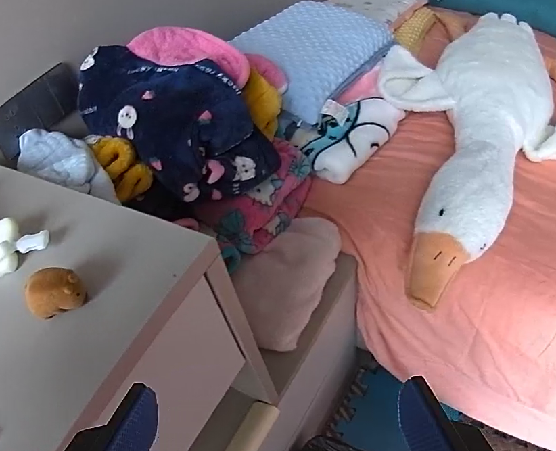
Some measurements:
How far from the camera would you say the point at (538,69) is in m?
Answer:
0.738
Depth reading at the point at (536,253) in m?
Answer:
0.575
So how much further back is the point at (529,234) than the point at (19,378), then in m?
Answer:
0.360
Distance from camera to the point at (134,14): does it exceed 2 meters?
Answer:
No.
